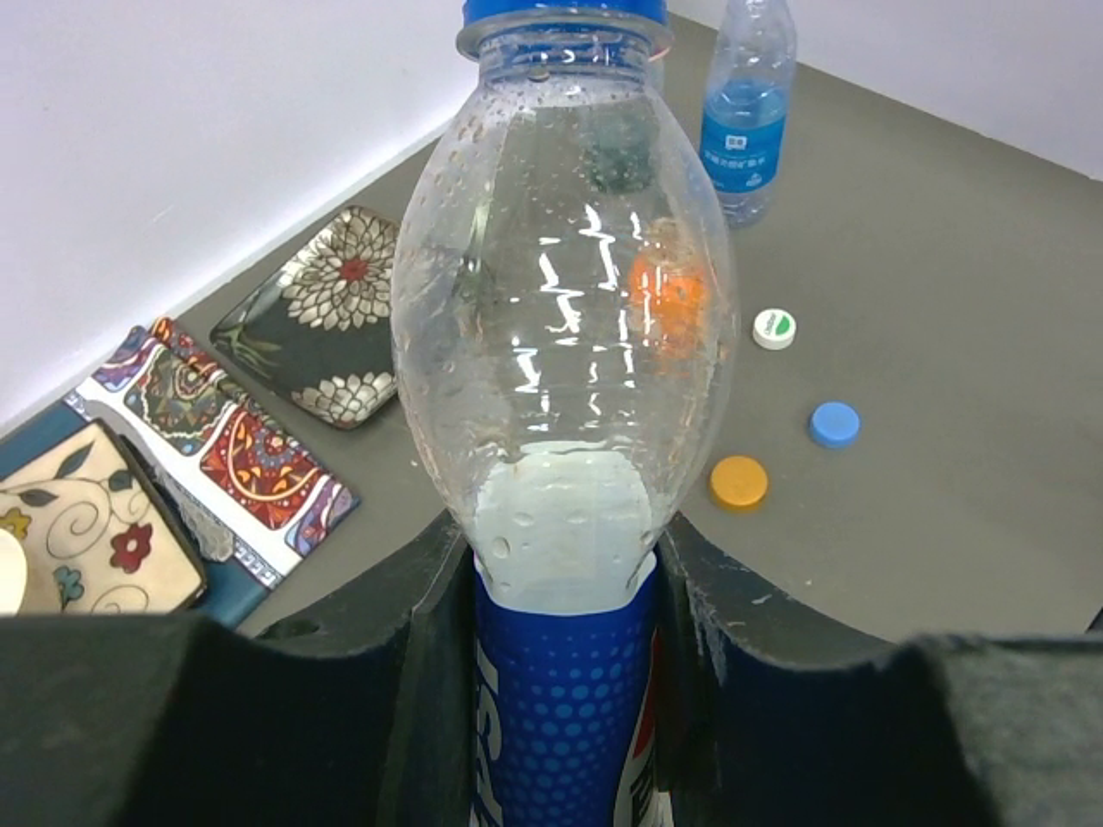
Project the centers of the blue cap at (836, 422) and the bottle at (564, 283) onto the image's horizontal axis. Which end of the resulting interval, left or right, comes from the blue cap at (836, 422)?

right

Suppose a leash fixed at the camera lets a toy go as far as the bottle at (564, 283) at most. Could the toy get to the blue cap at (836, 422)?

no

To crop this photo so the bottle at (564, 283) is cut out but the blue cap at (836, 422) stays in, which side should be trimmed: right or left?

left

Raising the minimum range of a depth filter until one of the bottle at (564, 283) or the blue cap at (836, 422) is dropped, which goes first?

the bottle

